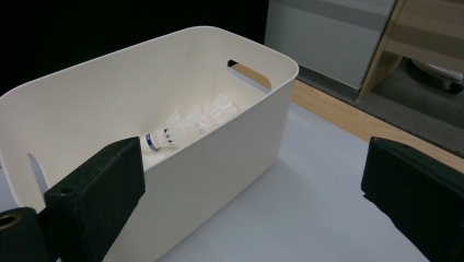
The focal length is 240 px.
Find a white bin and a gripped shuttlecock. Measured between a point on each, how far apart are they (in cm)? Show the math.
White bin: at (97, 104), depth ≈ 29.1 cm
Gripped shuttlecock: at (183, 129), depth ≈ 33.3 cm
Difference in the image plane ≈ 10.1 cm
Depth difference = 33.3 - 29.1 = 4.2 cm
Total distance = √(difference in the image plane² + depth difference²) = √(10.1² + 4.2²) = 10.9 cm
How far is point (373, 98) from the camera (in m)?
1.452
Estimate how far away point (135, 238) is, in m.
0.196
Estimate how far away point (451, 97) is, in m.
1.436
